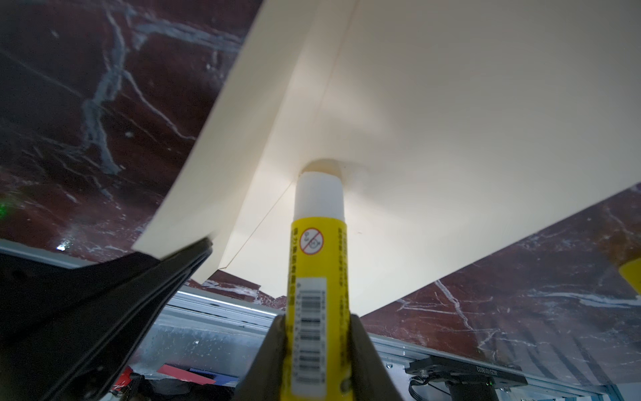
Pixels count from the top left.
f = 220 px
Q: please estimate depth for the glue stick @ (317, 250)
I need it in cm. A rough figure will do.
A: The depth is 9 centimetres.
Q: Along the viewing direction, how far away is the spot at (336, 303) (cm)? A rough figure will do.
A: 8 centimetres, roughly.
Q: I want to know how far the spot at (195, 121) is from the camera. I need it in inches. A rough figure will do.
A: Maybe 4 inches.
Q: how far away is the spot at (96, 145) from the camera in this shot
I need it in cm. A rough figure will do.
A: It's about 11 centimetres away.
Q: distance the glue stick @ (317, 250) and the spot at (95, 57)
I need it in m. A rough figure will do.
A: Best guess: 0.10 metres.
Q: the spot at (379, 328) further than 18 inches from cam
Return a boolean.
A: False
